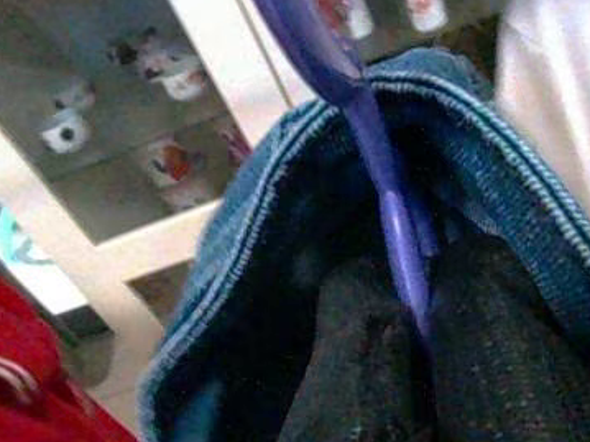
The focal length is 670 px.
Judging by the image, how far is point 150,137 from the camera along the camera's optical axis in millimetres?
912

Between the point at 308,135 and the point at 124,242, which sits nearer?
the point at 308,135

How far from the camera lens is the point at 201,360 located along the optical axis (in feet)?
0.336

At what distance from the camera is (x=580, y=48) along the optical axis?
31.2cm

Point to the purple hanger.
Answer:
(295, 2)

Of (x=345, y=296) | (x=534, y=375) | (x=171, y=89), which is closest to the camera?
(x=534, y=375)

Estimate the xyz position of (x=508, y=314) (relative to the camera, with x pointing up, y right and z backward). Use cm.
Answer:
(-1.0, 2.2, -6.8)

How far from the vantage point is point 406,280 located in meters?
0.082

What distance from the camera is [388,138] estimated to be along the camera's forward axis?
91 mm

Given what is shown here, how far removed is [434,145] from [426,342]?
0.101 ft

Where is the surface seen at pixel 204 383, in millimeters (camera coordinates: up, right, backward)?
(-25, -13, -104)

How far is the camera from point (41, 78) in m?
0.908

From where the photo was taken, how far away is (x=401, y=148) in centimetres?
9.5

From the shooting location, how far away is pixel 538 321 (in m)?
0.067

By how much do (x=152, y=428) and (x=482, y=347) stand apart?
5.7 cm

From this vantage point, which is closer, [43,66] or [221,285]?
[221,285]

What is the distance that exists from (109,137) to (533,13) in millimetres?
697

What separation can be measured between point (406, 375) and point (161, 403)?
1.84 inches
